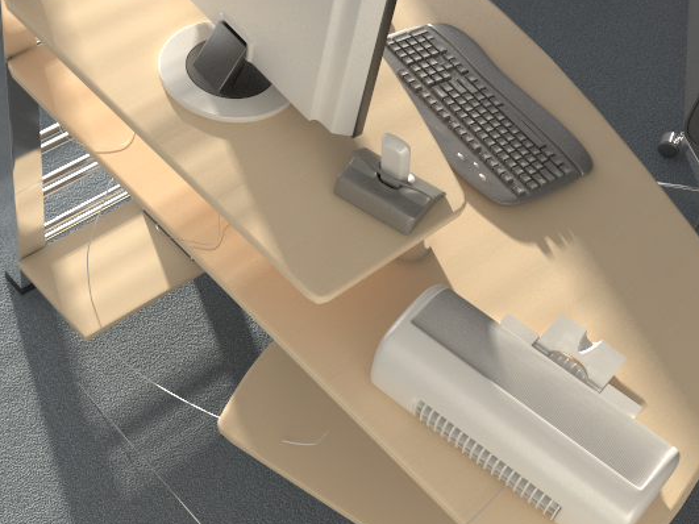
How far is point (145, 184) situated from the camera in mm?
2010

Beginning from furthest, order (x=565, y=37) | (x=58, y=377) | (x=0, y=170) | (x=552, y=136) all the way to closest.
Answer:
(x=565, y=37) → (x=58, y=377) → (x=0, y=170) → (x=552, y=136)

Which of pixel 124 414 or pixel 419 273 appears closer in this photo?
pixel 419 273

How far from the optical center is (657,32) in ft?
12.3

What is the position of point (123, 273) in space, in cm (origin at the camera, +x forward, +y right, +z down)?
(262, -51, 3)

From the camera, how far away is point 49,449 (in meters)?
2.46

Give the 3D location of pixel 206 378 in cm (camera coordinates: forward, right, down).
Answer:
(265, -33, 27)

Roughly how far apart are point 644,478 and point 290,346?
1.85ft

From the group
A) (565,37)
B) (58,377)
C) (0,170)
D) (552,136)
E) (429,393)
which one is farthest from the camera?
(565,37)

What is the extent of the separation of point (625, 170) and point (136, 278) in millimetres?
1086

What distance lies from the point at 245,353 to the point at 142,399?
27 cm

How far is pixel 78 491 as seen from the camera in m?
2.41

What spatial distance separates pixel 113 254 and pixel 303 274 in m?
1.02

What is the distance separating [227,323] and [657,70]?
5.46 feet

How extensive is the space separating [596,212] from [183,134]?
0.77m

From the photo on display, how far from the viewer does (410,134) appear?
197 cm

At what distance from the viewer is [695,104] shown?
2656mm

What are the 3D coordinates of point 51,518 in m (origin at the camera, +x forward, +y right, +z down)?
(2.36, -0.62, 0.53)

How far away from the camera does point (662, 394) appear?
6.30 feet

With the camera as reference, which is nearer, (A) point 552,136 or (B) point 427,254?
(B) point 427,254

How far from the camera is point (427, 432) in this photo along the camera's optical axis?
5.88 feet

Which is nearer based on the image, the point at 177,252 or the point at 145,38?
the point at 145,38

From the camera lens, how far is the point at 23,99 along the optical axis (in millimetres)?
2251
